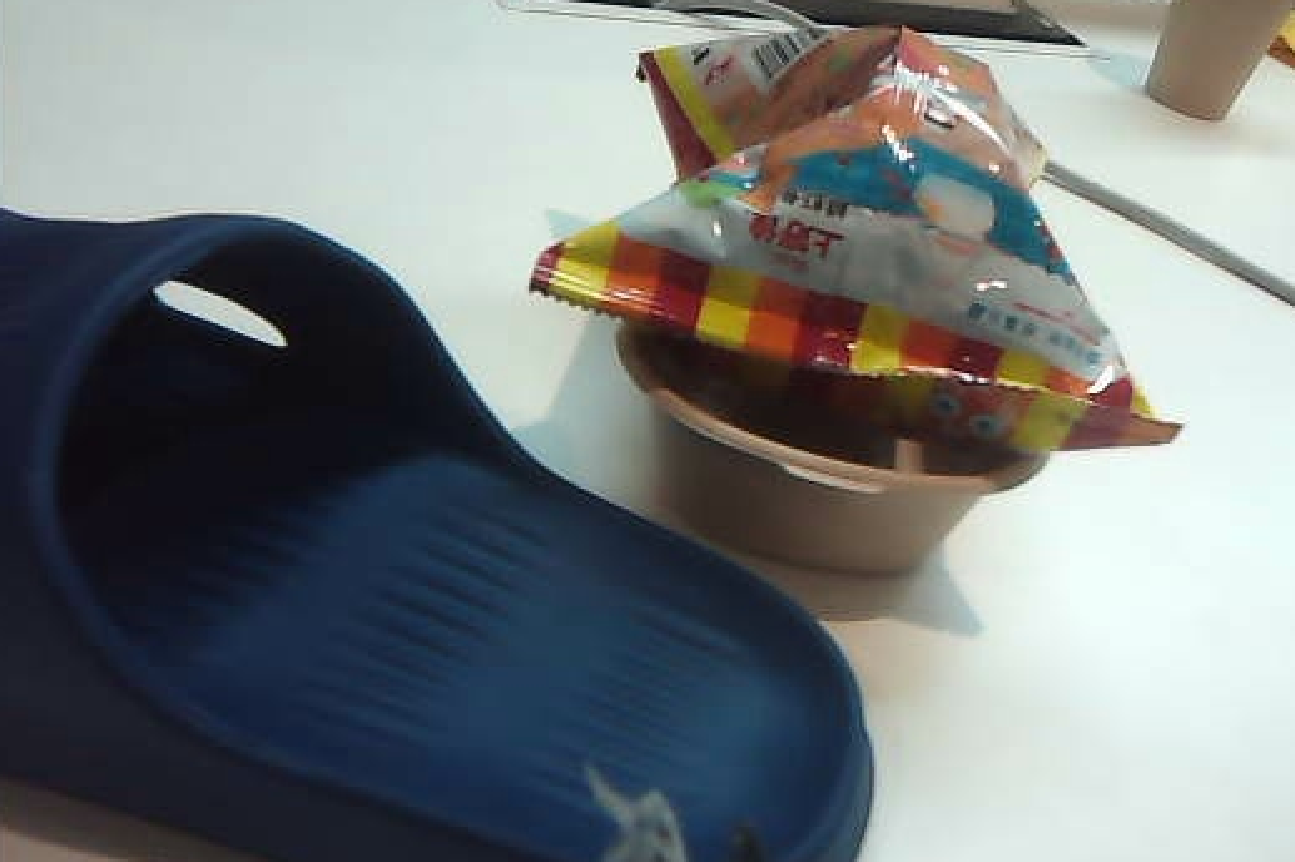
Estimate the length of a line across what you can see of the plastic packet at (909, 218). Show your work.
Physical span ≈ 9.0 cm
Edge pixels: (831, 405), (976, 61)
Span in pixels = √((976 − 831)² + (405 − 61)²) = 373 px
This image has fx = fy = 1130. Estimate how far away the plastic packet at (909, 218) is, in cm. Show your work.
Depth = focal length × physical span / span in pixels = 1130 × 9.0 / 373 = 27.3 cm
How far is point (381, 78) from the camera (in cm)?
46.4
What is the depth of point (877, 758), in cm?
25.8
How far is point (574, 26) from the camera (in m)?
0.56
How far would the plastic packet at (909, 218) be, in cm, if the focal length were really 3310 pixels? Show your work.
Depth = focal length × physical span / span in pixels = 3310 × 9.0 / 373 = 79.9 cm
